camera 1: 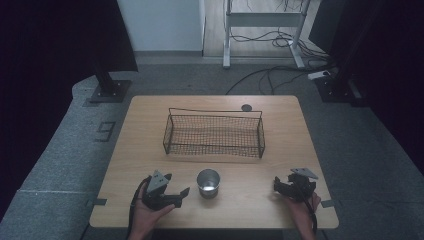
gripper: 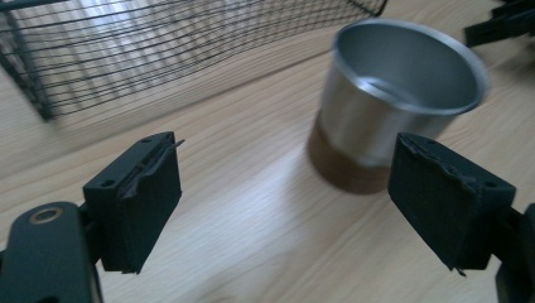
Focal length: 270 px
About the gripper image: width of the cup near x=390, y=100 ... 6cm
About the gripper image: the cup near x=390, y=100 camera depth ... 12cm
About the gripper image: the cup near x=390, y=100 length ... 10cm
